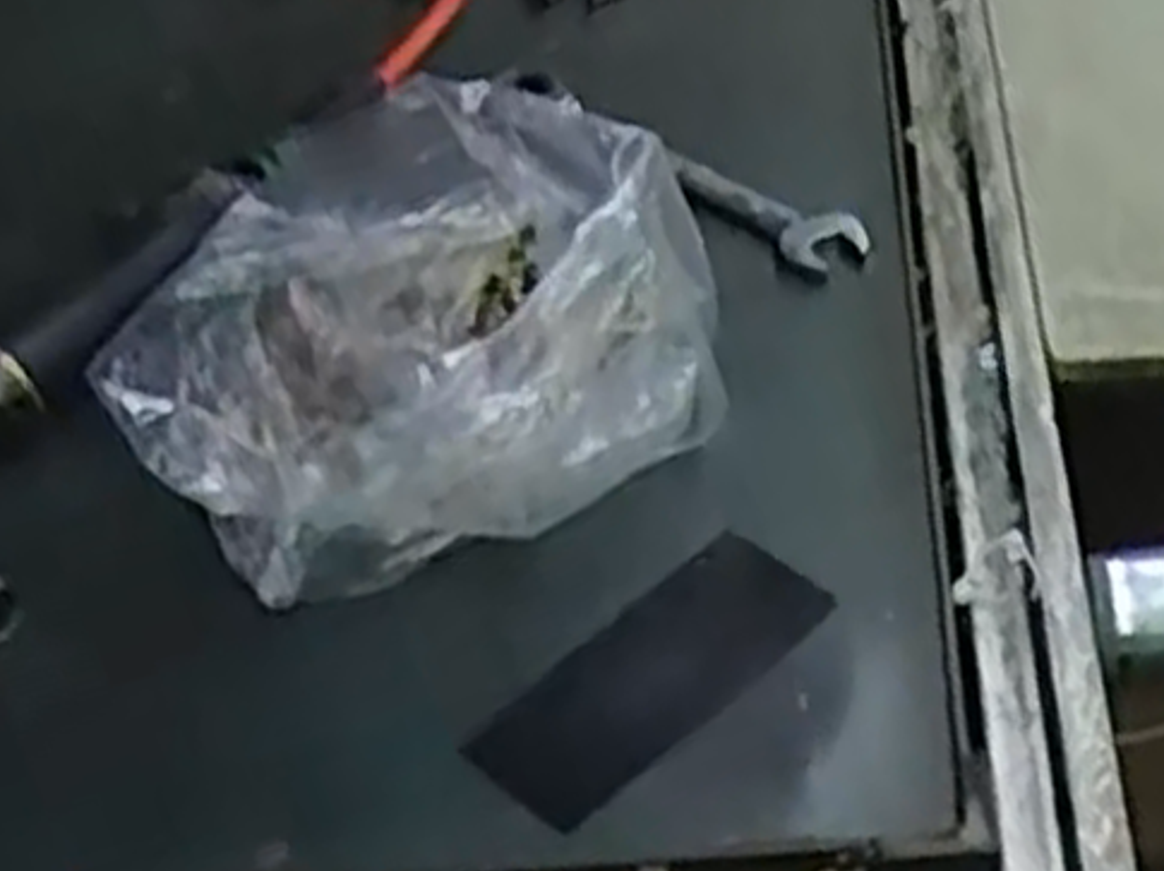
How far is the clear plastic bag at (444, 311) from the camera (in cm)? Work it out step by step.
Opposite edges: (141, 465), (684, 195)
True size: about 20.9 cm
Size in pixels = sqrt((684 - 141)^2 + (465 - 195)^2) = 606 px
Focal length: about 1920 px
Depth = focal length * true size / size in pixels = 1920 * 20.9 / 606 = 66.2 cm
